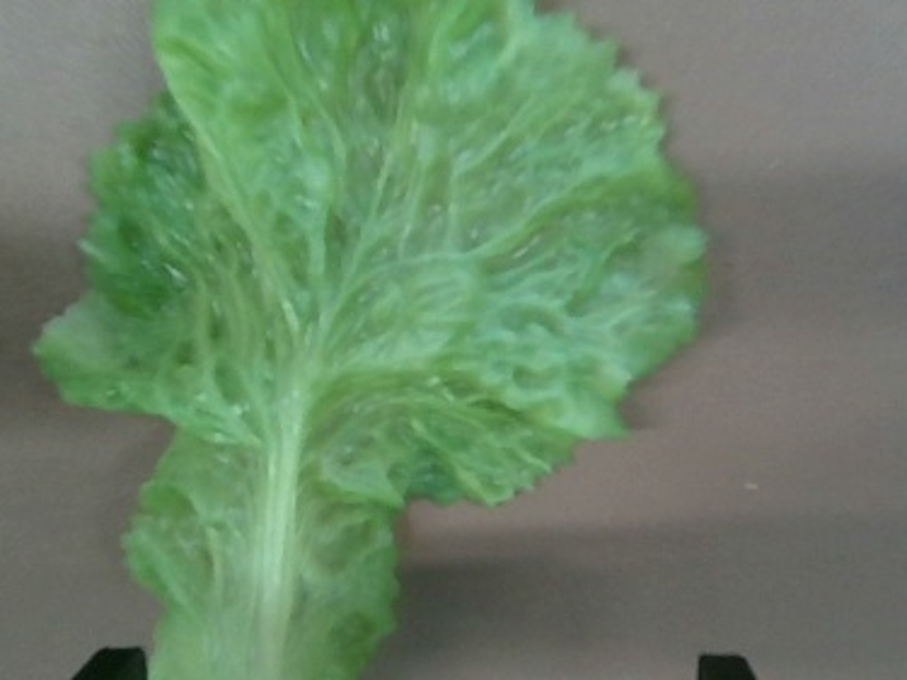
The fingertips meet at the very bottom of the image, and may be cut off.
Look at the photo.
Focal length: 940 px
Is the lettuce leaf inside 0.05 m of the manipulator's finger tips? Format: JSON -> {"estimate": false}
